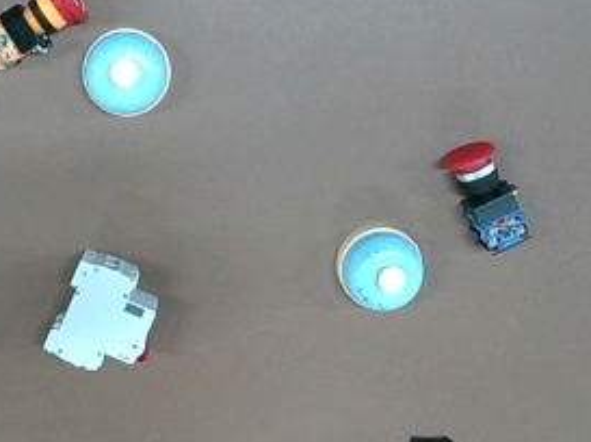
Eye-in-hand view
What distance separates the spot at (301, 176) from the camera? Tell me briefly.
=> The camera is 635 mm from the spot at (301, 176).
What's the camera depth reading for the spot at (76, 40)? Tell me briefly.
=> Looks like 593 mm.
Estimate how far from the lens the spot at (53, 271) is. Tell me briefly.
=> Somewhere near 628 mm.
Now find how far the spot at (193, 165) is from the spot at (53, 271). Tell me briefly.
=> Estimated: 135 mm.
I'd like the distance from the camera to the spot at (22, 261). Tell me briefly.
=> The depth is 623 mm.
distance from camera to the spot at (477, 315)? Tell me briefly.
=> Looks like 676 mm.
